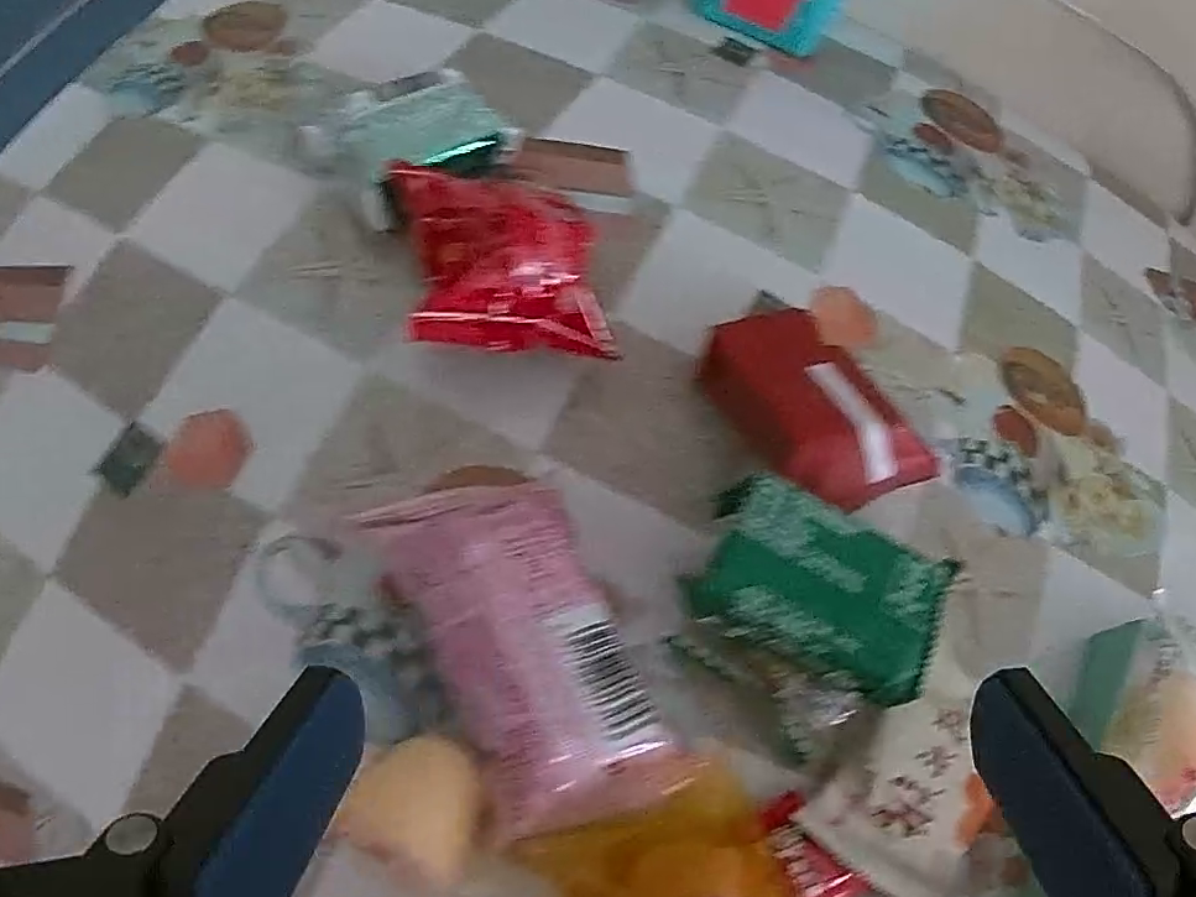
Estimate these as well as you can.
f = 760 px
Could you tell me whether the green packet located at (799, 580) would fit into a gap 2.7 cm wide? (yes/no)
No.
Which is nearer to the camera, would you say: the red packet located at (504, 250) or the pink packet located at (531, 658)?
pink packet
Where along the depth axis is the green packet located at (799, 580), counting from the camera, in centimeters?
20.3
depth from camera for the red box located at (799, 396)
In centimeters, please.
24.0
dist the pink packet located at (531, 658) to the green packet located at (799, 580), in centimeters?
7.5
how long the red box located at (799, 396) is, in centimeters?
7.7
